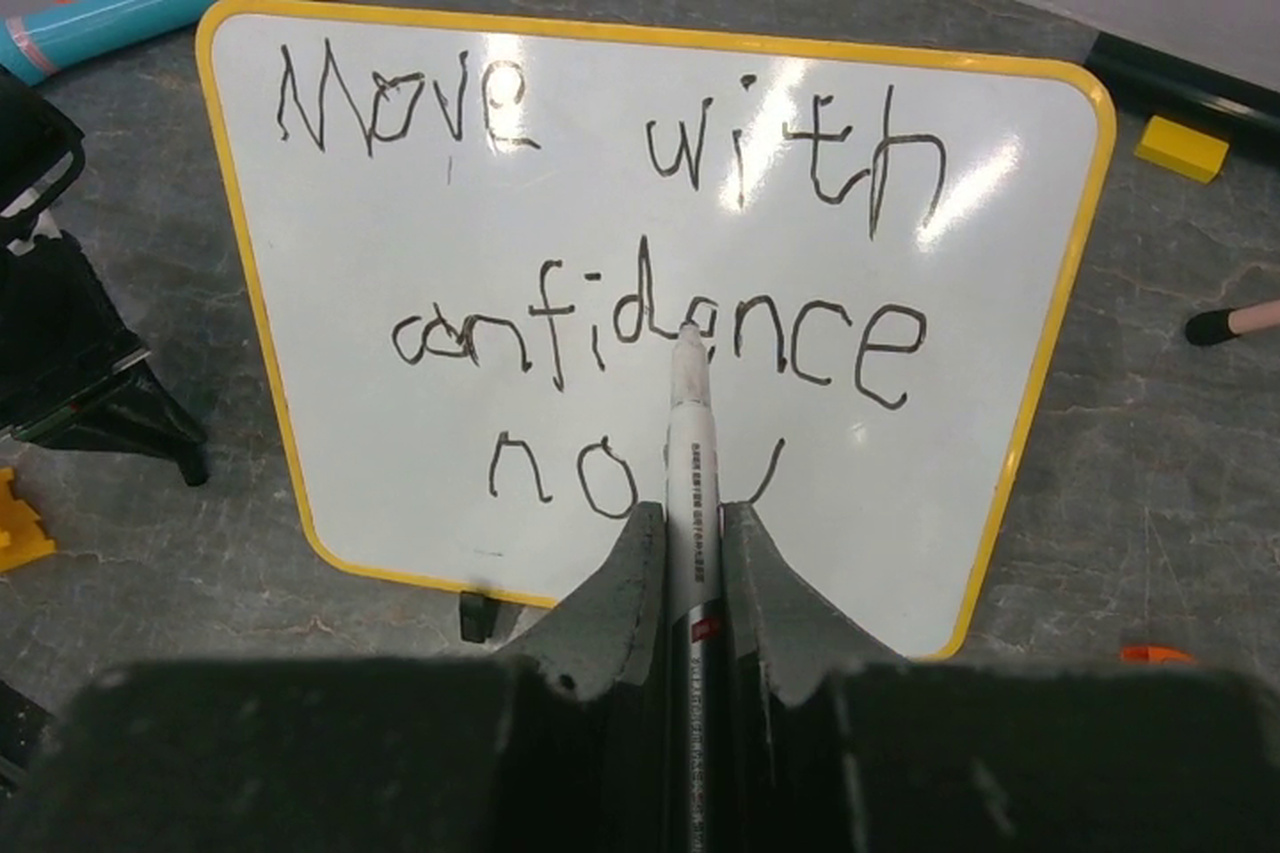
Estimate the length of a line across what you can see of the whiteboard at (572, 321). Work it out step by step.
True size ≈ 34.7 cm
Opposite edges: (250, 294), (1045, 363)
Size in the image = sqrt((1045 - 250)^2 + (363 - 294)^2) = 798 px
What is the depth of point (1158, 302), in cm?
46.9
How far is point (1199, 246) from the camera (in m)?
0.479
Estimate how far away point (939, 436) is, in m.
0.325
